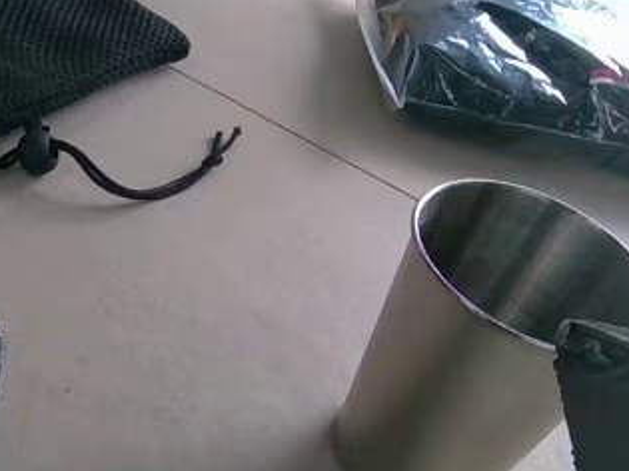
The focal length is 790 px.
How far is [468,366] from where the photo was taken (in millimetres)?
182

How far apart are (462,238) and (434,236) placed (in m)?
0.010

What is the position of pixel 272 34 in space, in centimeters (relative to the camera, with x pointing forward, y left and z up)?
(42.3, 2.3, 10.7)

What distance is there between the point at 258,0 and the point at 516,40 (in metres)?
0.144

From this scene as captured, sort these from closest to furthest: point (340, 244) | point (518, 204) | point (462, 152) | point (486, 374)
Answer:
point (486, 374) → point (518, 204) → point (340, 244) → point (462, 152)

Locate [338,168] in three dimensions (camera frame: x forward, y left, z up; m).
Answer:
(0.343, -0.009, 0.029)

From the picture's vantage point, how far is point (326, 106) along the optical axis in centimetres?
38.1

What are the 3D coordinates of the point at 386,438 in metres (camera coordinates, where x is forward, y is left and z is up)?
(0.211, -0.019, -0.054)

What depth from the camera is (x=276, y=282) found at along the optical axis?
0.910ft

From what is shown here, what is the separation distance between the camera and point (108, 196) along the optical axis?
28.4cm

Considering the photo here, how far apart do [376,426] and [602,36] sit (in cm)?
27.9

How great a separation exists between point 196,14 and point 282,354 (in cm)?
23.0

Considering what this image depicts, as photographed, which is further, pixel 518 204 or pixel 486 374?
pixel 518 204

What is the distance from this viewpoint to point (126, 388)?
0.731 ft

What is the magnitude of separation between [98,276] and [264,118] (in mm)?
135

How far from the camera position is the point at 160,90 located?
35.0 centimetres

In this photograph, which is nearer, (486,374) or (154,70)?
(486,374)

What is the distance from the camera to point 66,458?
200 mm

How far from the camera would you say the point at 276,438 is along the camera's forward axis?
8.97 inches

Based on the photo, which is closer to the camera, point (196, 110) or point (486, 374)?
point (486, 374)

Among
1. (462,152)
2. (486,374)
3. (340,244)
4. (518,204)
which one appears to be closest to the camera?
(486,374)

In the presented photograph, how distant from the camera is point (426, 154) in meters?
0.374

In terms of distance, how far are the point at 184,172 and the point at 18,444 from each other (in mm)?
141
